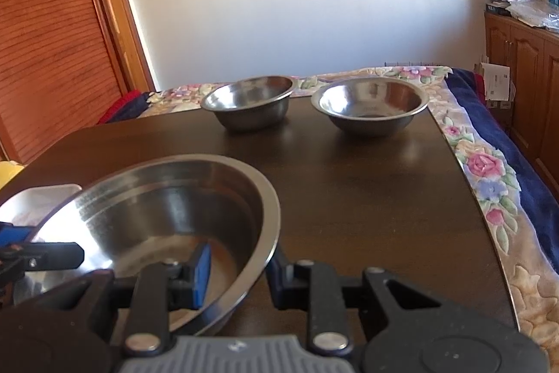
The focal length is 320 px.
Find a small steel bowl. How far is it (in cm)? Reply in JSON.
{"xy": [254, 111], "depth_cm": 36.5}
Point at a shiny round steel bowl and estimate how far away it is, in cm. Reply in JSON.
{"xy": [146, 214], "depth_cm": 18.9}
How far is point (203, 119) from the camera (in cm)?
47.5
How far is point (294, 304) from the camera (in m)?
0.092
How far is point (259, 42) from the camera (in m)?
2.063
